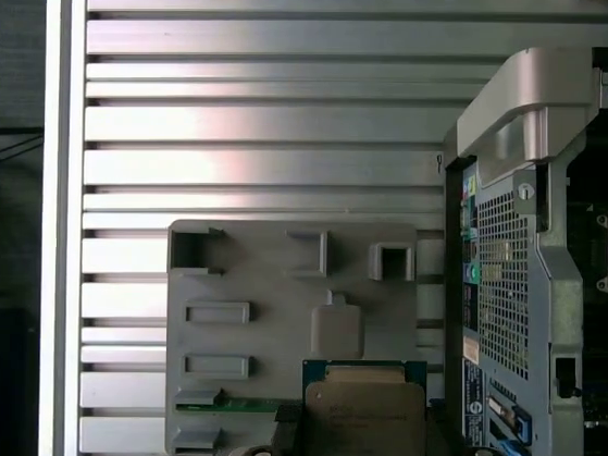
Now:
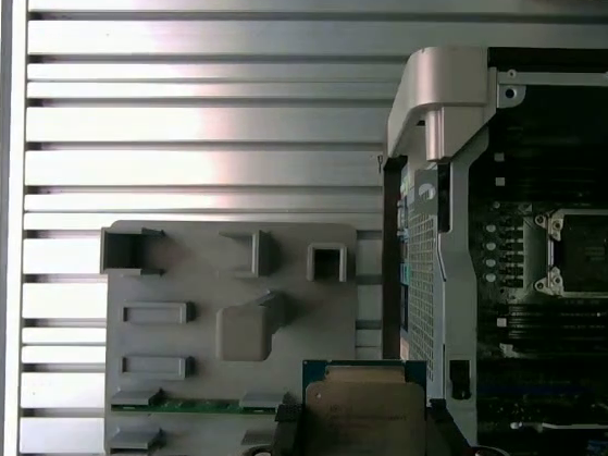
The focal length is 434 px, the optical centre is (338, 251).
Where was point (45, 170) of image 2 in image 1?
[104, 169]
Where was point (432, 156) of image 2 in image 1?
[532, 156]
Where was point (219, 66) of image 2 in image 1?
[278, 66]
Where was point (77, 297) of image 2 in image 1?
[137, 297]
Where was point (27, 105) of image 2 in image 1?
[86, 104]
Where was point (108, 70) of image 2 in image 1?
[166, 69]
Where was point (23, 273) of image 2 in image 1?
[82, 273]
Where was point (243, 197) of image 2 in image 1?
[302, 197]
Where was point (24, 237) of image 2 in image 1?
[83, 237]
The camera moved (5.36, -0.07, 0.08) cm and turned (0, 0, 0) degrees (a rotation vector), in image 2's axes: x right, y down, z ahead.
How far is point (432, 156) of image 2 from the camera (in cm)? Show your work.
In image 1: (532, 156)
Lens distortion: small
With the camera's turn undone = (532, 156) rotated by (0, 0, 0) degrees = (532, 156)
Parallax in x = 532 - 432 = 100 px
Pixels from centre = 532 - 338 = 194 px
Depth = (focal length × move right - pixels from centre × move ahead) / parallax = (434 × 5.36 - 194 × 0.08) / 100 = (2326.24 - 15.52) / 100 = 2310.72 / 100 = 23.1 cm
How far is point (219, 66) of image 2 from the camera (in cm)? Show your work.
In image 1: (278, 66)
Lens distortion: small
With the camera's turn undone = (278, 66) rotated by (0, 0, 0) degrees = (278, 66)
Parallax in x = 278 - 219 = 59 px
Pixels from centre = 278 - 338 = -60 px
Depth = (focal length × move right - pixels from centre × move ahead) / parallax = (434 × 5.36 - (-60) × 0.08) / 59 = (2326.24 - (-4.8)) / 59 = 2331.04 / 59 = 39.5 cm
